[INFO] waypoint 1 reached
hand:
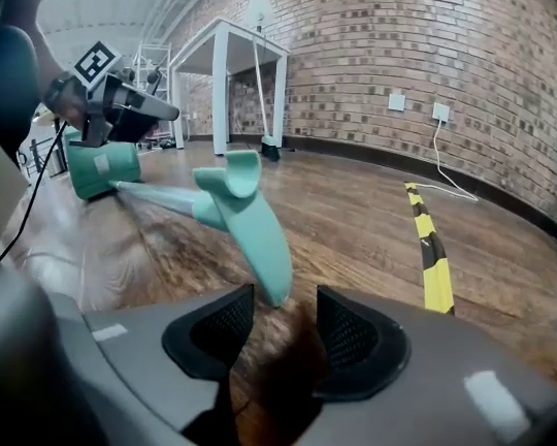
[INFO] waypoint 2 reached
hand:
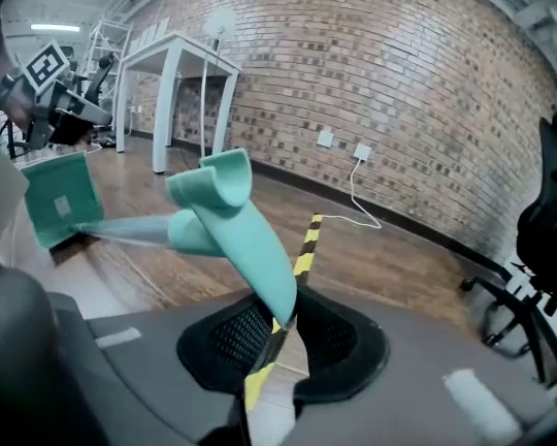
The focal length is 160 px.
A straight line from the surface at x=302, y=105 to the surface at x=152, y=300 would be 117.5 cm long.
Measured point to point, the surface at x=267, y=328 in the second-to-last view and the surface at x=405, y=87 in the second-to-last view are 113.8 cm apart.
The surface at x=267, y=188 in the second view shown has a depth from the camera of 94.3 cm.
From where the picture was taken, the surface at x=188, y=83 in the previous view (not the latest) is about 159.2 cm away.
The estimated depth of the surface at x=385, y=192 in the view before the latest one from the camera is 39.0 cm.
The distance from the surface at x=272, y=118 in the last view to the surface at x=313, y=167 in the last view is 45.5 cm.
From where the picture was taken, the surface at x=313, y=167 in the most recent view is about 100.7 cm away.
